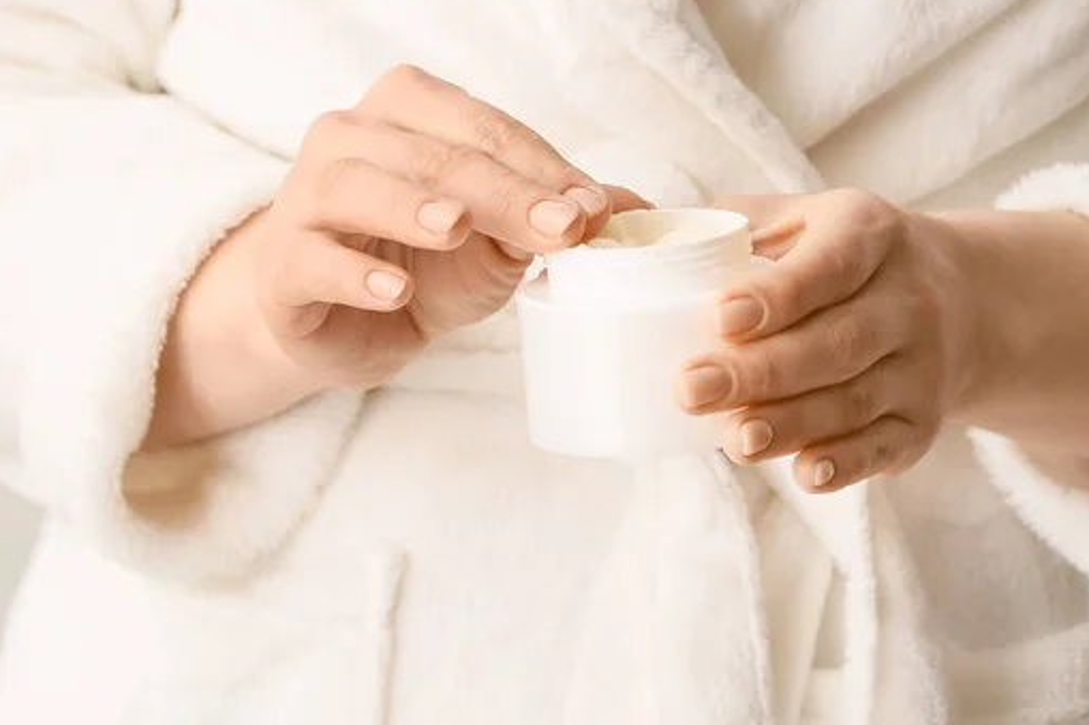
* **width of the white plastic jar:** 3 inches
